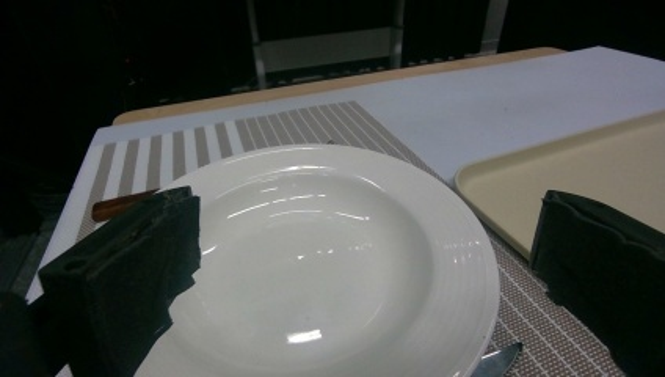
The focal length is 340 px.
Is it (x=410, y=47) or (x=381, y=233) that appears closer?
(x=381, y=233)

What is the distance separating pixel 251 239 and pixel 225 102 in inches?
12.75

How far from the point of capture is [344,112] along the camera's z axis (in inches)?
16.09

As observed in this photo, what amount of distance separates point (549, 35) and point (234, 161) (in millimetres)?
1247

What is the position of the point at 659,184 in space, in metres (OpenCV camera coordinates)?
(0.265, -0.004, 0.275)

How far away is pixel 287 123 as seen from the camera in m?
0.387

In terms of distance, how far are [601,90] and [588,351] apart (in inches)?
16.22

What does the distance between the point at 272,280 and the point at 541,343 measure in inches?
5.86

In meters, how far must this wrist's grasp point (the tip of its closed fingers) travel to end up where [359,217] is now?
0.126

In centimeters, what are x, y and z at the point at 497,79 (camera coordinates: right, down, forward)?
(23.7, -15.7, 48.5)

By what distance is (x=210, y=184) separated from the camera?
0.791ft

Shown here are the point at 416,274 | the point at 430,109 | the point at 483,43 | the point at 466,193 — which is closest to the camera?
the point at 416,274

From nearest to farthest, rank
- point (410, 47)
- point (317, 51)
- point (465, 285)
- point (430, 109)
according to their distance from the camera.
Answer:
point (465, 285) → point (430, 109) → point (317, 51) → point (410, 47)

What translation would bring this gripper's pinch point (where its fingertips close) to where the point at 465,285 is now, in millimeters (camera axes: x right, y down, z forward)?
(55, 40, 53)

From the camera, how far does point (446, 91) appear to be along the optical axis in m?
0.451

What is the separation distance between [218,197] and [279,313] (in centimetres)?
9.5

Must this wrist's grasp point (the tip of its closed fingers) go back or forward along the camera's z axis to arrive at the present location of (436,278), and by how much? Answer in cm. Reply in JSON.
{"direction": "forward", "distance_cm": 6.3}

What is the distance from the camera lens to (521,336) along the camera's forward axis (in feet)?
0.580

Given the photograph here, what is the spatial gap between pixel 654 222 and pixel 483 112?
0.202 meters

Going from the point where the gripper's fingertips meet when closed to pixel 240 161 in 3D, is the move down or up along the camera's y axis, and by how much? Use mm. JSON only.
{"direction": "up", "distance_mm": 29}

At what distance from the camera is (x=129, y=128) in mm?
389

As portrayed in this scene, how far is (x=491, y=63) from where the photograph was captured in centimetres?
58.3

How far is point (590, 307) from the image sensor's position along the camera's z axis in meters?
0.073

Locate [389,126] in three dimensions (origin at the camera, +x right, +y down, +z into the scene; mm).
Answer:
(63, -69, 376)

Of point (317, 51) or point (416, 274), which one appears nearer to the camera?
point (416, 274)

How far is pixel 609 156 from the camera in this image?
1.015ft

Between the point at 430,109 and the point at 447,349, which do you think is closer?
the point at 447,349
